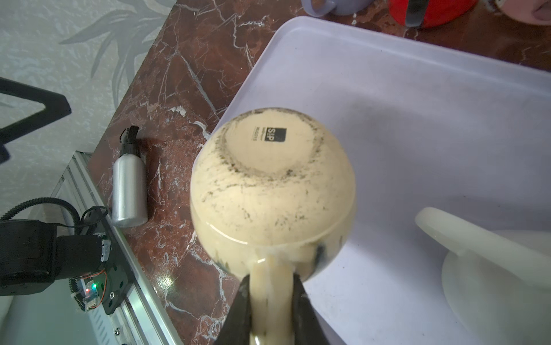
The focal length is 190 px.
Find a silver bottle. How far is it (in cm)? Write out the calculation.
Pixel: (129, 185)
Edge pixels: (127, 128), (129, 227)
Size in pixels = sqrt((129 - 127)^2 + (227 - 128)^2) = 99 px
Physical size ≈ 17.0 cm
Depth = focal length * physical size / size in pixels = 190 * 17.0 / 99 = 32.6 cm
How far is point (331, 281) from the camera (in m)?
0.191
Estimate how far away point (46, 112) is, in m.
0.162
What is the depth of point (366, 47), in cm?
22.6
